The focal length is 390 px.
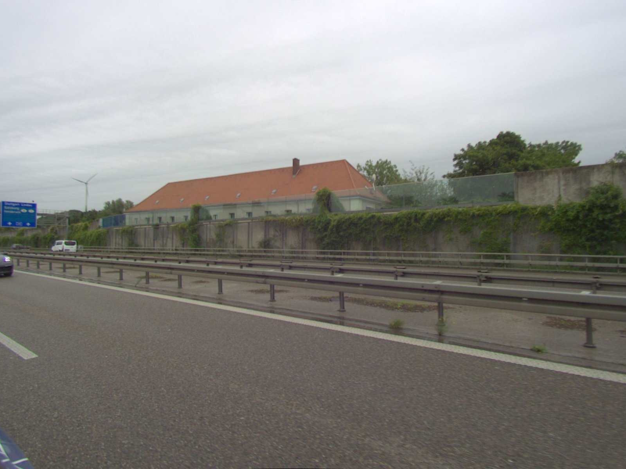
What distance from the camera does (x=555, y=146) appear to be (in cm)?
5646

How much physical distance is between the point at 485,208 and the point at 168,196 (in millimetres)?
53357

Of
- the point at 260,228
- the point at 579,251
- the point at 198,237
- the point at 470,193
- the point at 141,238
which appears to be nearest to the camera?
the point at 579,251

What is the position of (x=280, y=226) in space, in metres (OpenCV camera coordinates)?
(-3.21, -0.71, 37.80)

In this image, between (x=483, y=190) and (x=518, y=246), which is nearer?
(x=518, y=246)

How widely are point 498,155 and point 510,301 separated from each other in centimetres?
3142

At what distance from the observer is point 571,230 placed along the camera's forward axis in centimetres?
2318

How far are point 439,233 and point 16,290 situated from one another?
24.6m

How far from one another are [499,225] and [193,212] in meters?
34.9

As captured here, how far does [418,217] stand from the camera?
94.1 feet

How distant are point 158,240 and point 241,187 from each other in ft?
44.8

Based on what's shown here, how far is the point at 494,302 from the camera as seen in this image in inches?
224

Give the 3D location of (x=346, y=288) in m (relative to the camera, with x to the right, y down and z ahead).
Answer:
(0.62, 0.97, 7.26)

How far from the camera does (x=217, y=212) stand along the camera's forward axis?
5484 cm

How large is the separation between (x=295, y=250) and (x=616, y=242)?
76.8ft

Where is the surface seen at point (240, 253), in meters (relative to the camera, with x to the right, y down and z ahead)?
(-7.58, 1.87, 40.22)

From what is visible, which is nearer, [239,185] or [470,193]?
[470,193]

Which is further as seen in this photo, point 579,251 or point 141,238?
point 141,238

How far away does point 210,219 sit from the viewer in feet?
154

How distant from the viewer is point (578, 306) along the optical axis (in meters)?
5.04

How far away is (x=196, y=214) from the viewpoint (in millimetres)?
47710

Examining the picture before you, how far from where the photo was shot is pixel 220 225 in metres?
43.8

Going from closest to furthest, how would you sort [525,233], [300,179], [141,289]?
[141,289]
[525,233]
[300,179]
